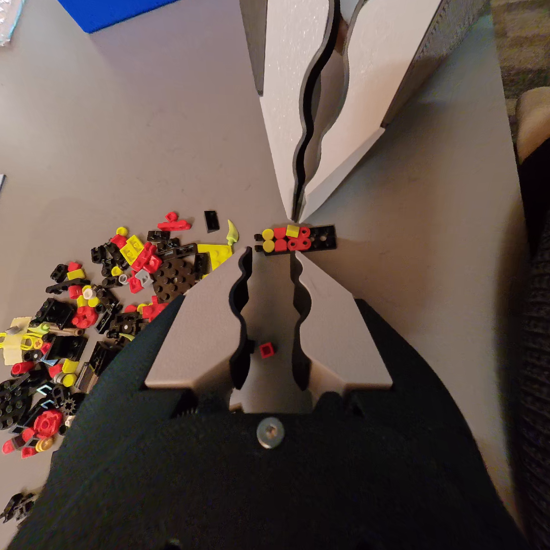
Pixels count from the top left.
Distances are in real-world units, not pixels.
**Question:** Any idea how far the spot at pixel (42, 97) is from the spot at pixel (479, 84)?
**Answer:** The actual distance between the spot at pixel (42, 97) and the spot at pixel (479, 84) is close to 39 cm.

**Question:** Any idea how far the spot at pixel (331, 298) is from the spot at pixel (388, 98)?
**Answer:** The actual distance between the spot at pixel (331, 298) and the spot at pixel (388, 98) is close to 8 cm.

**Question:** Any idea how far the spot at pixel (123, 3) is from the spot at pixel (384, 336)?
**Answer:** The actual distance between the spot at pixel (123, 3) and the spot at pixel (384, 336) is close to 37 cm.

